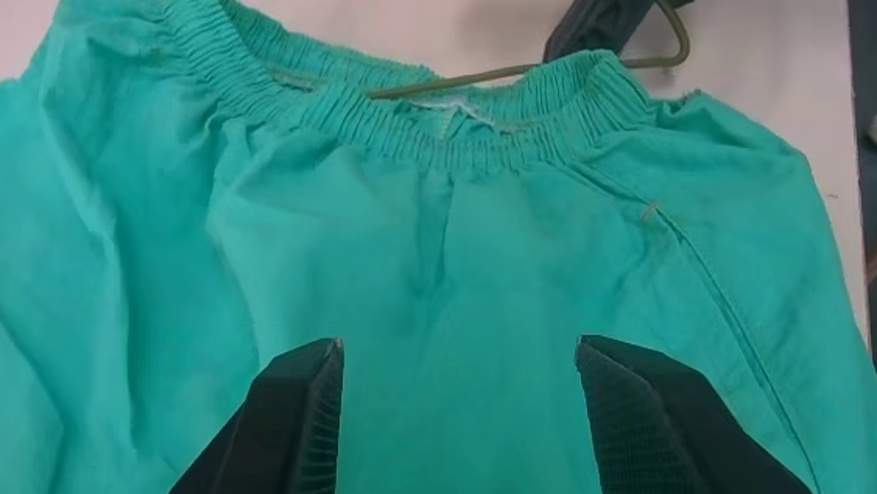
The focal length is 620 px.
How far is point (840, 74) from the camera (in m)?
0.266
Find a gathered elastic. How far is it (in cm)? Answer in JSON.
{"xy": [279, 77], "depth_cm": 25.7}
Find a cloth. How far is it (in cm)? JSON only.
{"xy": [186, 201], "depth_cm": 22.3}
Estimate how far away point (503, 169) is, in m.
0.221
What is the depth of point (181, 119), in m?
0.234
